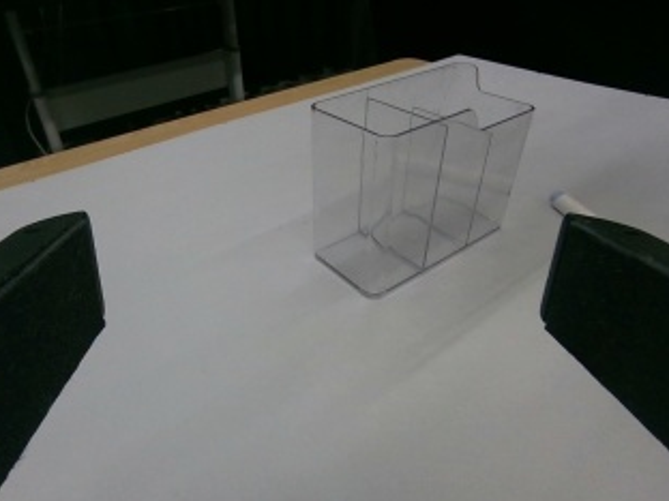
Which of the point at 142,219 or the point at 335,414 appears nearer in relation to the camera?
the point at 335,414

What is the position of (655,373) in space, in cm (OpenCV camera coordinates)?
(4.9, 1.9, 7.6)

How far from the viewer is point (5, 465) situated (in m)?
0.06

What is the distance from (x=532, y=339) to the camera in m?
0.26

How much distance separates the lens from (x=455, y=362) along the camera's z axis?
24.5 centimetres

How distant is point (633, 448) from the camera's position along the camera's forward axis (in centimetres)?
20.8

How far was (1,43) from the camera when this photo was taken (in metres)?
1.53

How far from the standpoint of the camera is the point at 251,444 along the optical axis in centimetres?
20.5

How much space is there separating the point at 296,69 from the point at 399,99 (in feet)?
8.85

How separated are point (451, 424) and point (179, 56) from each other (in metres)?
2.30

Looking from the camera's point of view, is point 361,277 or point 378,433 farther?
point 361,277

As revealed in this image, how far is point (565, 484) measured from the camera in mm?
195

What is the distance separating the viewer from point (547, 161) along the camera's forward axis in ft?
1.41

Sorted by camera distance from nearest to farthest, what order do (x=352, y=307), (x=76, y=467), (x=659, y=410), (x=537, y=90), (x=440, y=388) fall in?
(x=659, y=410)
(x=76, y=467)
(x=440, y=388)
(x=352, y=307)
(x=537, y=90)

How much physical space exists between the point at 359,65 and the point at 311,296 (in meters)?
1.58

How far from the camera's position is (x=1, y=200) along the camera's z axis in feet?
1.24

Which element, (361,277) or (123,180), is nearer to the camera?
(361,277)

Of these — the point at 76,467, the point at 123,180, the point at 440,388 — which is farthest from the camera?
the point at 123,180

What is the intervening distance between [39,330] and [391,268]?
22.5 cm

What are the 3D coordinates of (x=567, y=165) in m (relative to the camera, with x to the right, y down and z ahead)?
(0.199, -0.073, 0.423)

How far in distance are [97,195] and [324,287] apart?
228mm

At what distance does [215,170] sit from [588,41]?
2.541ft

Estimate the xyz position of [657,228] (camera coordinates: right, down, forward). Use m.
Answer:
(0.222, -0.016, 0.345)
